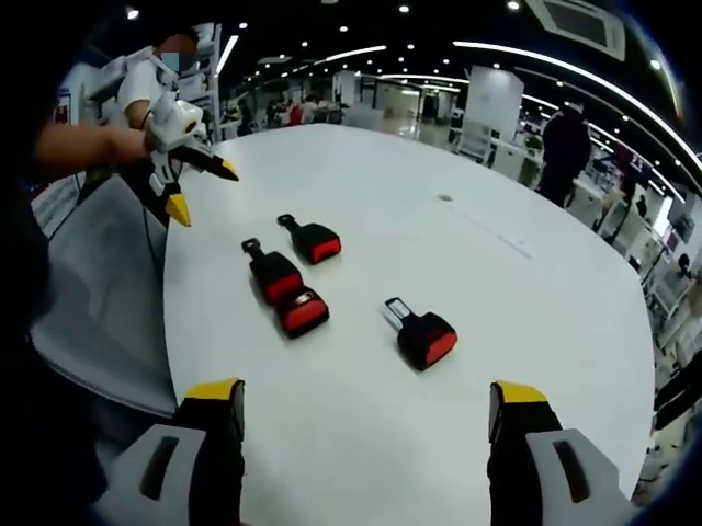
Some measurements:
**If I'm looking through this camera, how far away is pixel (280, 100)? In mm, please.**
about 4035 mm

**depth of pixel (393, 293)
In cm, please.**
about 29.6 cm

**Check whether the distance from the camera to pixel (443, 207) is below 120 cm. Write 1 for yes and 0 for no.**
1

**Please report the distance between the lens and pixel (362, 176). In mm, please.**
about 604 mm

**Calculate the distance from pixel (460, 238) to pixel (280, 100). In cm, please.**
about 563.6 cm

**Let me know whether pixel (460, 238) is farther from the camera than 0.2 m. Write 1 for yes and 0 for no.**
1

